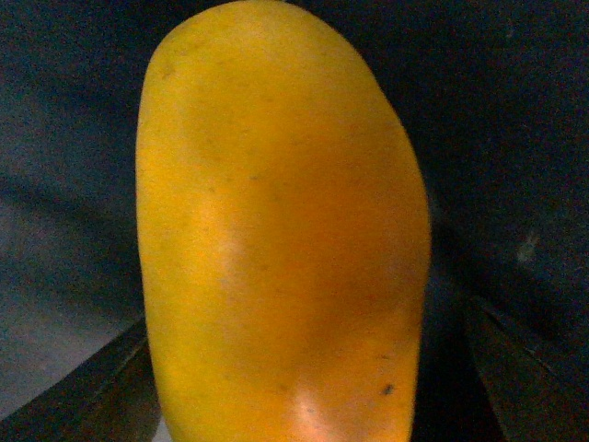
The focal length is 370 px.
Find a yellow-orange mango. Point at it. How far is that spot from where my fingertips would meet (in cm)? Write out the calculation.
Where the fingertips would meet: pixel (323, 307), depth ≈ 10.0 cm
Yellow-orange mango: pixel (281, 239), depth ≈ 5.9 cm
Forward = object depth - fingertip depth = 5.9 - 10.0 = -4.1 cm
Right of the fingertips ≈ -1.0 cm
Down from the fingertips ≈ -2.0 cm
Total distance = √(forward² + right² + down²) = √((-4.1)² + (-1.0)² + (-2.0)²) = 4.7 cm
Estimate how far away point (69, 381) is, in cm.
6.7
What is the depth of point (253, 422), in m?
0.061
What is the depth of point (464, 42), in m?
0.113
